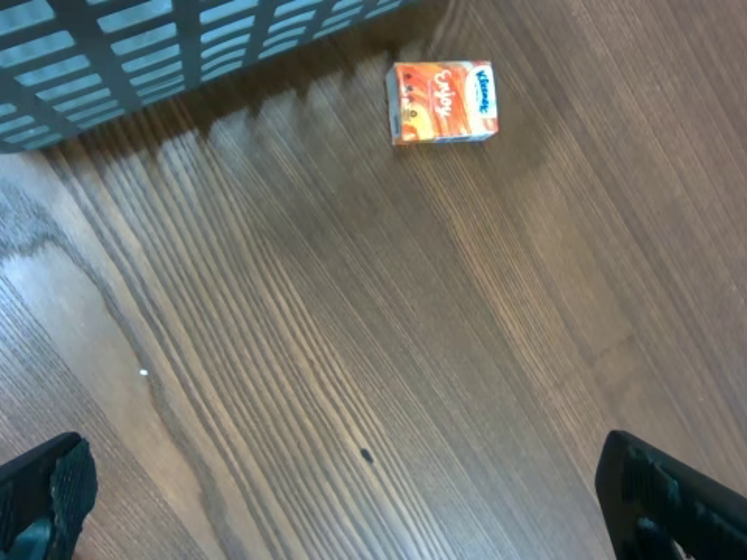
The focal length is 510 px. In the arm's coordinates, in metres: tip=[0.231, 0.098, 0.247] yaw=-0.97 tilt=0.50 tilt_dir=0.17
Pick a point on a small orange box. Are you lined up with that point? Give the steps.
Small orange box: at (441, 92)
Where the gripper would land: (260, 328)
Gap right in the image: about 0.119 m
Gap up in the image: about 0.162 m
Image right, in the arm's axes = (cos(yaw), sin(yaw)) = (cos(-0.97), sin(-0.97)) = (0.565, -0.825)
Image up, in the arm's axes = (-sin(yaw), cos(yaw)) = (0.825, 0.565)
Move = gap right * image right + gap up * image up = 0.119 * (0.565, -0.825) + 0.162 * (0.825, 0.565) = (0.201, -0.007) m
New position = tip + move = (0.231, 0.098) + (0.201, -0.007) = (0.432, 0.091) m
Length of the move = sqrt(0.201^2 + (-0.007)^2) = 0.201 m
Lined up (within 0.02 m)? 0.201 >= 0.02, so no
